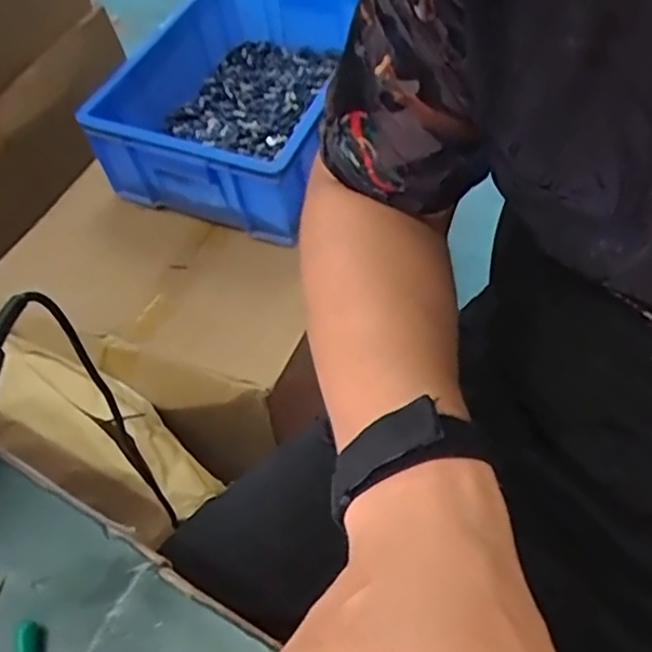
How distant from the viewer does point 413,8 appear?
0.941ft

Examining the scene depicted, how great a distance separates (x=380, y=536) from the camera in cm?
24.3

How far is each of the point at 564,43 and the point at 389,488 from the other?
180mm

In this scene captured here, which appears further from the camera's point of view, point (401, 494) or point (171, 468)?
point (171, 468)

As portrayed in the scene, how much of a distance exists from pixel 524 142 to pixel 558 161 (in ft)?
0.06

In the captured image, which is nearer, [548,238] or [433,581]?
[433,581]

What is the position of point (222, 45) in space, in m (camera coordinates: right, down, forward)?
(-0.168, -0.452, 1.075)

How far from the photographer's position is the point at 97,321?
102.7 centimetres

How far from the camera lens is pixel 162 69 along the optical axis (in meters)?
0.97

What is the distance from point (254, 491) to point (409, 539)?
253 millimetres

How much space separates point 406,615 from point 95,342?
672 millimetres

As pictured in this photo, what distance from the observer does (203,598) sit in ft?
1.01

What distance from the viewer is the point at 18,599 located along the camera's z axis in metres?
0.31

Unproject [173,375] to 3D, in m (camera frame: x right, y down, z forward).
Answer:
(-0.181, 0.059, 0.797)

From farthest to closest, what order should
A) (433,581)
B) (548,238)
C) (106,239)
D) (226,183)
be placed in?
(106,239)
(226,183)
(548,238)
(433,581)

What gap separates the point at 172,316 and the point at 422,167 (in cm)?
55.3

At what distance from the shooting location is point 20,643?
29.5 centimetres

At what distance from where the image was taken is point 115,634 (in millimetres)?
298

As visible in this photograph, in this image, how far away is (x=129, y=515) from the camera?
2.382 feet

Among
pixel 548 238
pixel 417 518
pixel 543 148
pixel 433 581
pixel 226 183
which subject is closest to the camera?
pixel 433 581

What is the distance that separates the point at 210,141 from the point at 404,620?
858 millimetres

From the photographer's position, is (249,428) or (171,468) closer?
(171,468)

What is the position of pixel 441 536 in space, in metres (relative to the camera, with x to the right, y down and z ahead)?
(0.039, 0.071, 0.228)
